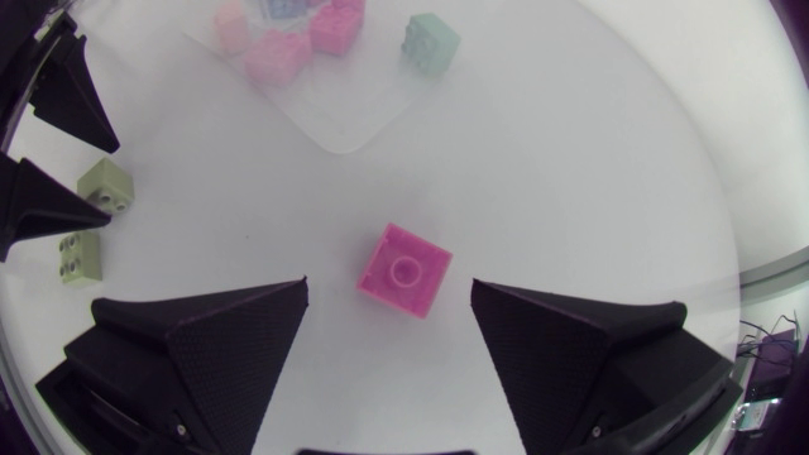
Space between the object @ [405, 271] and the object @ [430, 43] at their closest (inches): 4.4
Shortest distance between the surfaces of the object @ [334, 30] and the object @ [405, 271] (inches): 4.9
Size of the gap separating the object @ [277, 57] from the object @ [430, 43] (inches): 2.4
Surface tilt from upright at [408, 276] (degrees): 83
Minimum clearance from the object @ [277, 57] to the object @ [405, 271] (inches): 4.2
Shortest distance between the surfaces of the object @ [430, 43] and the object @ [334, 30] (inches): 1.3
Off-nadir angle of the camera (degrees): 18
